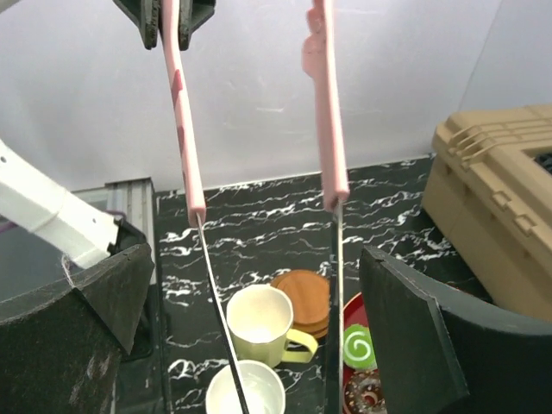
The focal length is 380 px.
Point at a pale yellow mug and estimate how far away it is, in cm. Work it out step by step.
Pixel: (259, 314)
Opposite edges: (259, 284), (280, 362)
Span in the image = sqrt((280 - 259)^2 + (362 - 284)^2) = 81 px
Actual span ≈ 10.2 cm
Distance from the camera = focal length * actual span / span in the image = 380 * 10.2 / 81 = 47.9 cm
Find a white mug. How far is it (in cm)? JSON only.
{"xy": [264, 388], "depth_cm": 43.1}
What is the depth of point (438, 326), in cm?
8.1
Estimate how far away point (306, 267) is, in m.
0.65
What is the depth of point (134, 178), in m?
0.80
